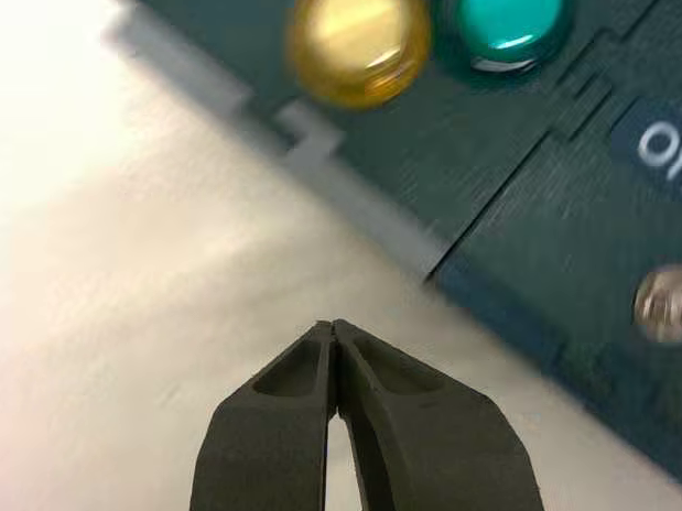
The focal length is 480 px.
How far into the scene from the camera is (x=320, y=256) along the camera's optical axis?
20.7 cm

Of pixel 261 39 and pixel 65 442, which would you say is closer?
pixel 261 39

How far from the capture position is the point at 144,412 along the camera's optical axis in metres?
0.212

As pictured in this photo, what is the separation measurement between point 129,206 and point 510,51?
0.526ft

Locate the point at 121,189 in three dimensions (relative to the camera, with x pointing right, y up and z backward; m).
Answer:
(-0.096, 0.029, -0.201)

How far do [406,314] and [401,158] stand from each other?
103 millimetres

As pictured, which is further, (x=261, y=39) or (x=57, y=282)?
(x=57, y=282)

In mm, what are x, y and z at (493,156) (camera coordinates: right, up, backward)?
(37, 25, -122)

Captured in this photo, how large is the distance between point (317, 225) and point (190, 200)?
5.6cm

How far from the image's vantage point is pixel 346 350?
0.116m

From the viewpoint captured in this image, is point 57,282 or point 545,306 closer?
point 545,306

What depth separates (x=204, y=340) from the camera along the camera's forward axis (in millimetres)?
209

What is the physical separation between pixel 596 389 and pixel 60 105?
8.83 inches

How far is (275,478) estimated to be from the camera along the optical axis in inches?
2.70

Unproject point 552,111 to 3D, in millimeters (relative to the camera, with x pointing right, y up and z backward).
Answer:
(52, 35, -122)

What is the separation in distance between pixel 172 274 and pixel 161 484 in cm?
10.0

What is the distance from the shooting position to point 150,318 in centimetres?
20.7

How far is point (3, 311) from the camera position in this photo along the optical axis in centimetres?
20.5

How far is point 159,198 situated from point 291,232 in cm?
6.0

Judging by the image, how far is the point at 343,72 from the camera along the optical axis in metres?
0.116

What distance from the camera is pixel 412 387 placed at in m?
0.095
